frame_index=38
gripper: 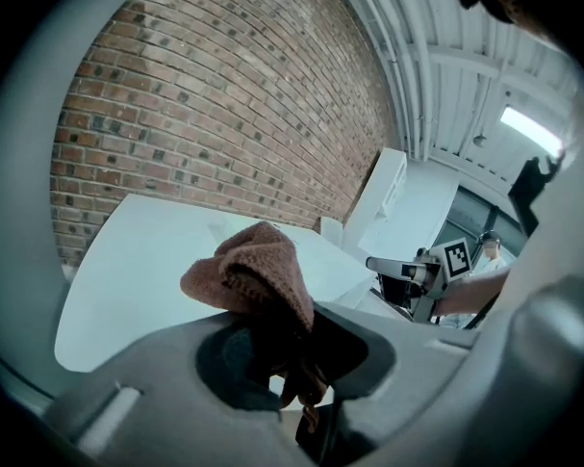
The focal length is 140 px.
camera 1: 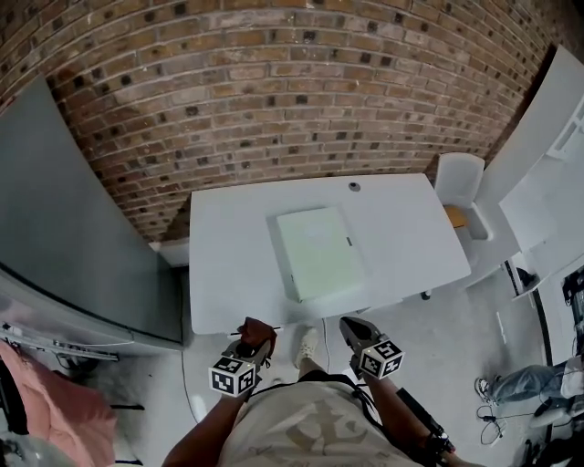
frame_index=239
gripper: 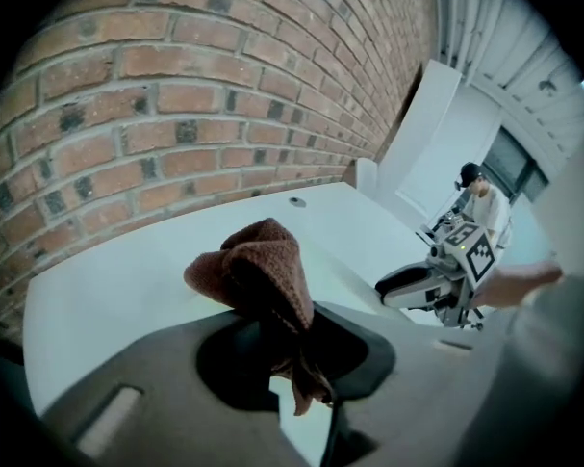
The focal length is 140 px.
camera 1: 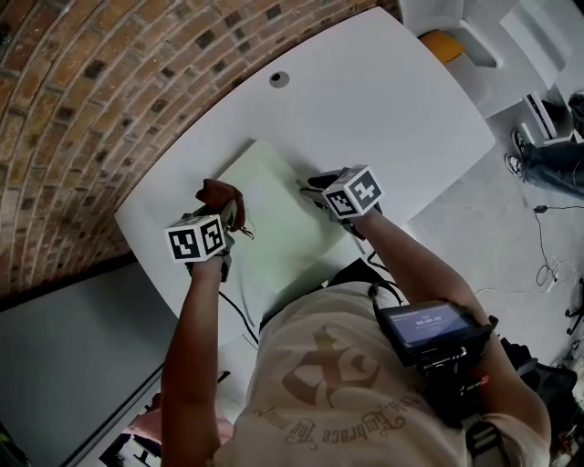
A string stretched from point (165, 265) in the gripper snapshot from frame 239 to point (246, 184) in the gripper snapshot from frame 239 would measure 27.6 cm.
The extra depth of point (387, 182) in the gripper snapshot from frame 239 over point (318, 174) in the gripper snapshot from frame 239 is 42.7 cm.
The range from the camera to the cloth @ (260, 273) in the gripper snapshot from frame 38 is 6.1 cm.
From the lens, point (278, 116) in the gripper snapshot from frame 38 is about 61.5 cm away.
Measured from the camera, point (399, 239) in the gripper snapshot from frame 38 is 226.7 cm away.
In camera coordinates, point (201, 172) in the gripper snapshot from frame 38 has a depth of 54.1 cm.
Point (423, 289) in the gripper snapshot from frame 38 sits 19.0 cm from the camera.
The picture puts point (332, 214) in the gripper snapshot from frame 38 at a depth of 143.9 cm.
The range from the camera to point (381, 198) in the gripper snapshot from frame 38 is 138.9 cm.
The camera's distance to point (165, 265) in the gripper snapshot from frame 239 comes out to 19.6 cm.
